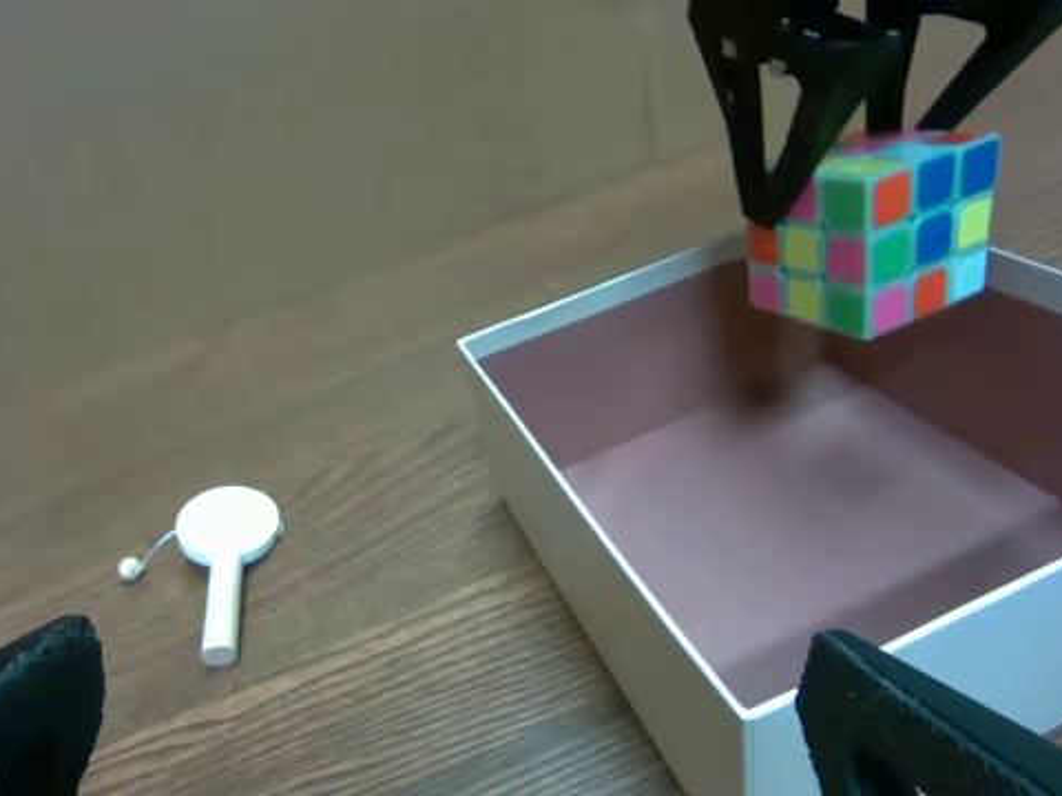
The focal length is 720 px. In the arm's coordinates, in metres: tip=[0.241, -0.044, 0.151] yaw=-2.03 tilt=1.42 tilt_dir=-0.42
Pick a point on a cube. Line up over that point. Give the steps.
Cube: pixel (879, 228)
Spot straight below the gripper: below the image
Error right in the image ≈ 0.132 m
Error up in the image ≈ 0.164 m
Image right, in the arm's axes = (cos(yaw), sin(yaw)) = (cos(-2.03), sin(-2.03)) = (-0.443, -0.896)
Image up, in the arm's axes = (-sin(yaw), cos(yaw)) = (0.896, -0.443)
Move = error right × image right + error up × image up = 0.132 × (-0.443, -0.896) + 0.164 × (0.896, -0.443) = (0.088, -0.191) m
Target = tip + move = (0.241, -0.044) + (0.088, -0.191) = (0.329, -0.235) m
Length of the move = √(0.088² + (-0.191)²) = 0.210 m
Lined up already (within 0.02 m)? 0.210 ≥ 0.02, so no
